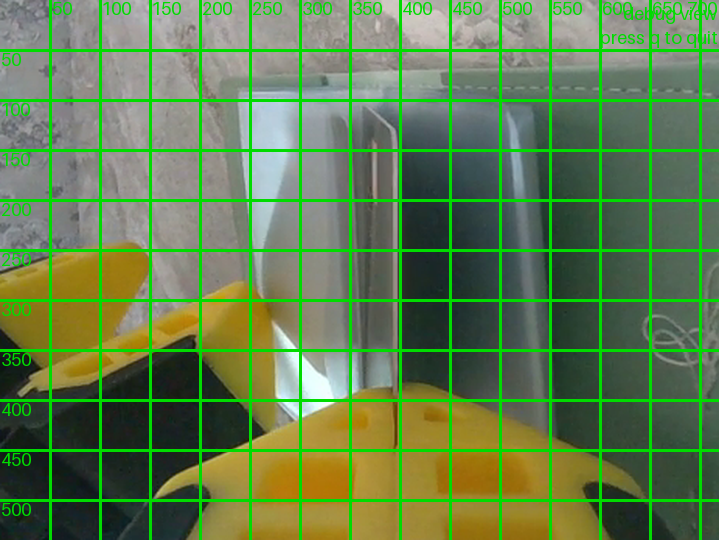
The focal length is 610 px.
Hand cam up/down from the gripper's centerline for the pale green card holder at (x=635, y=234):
up
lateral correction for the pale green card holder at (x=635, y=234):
right 33 mm
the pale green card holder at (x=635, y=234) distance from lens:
84 mm
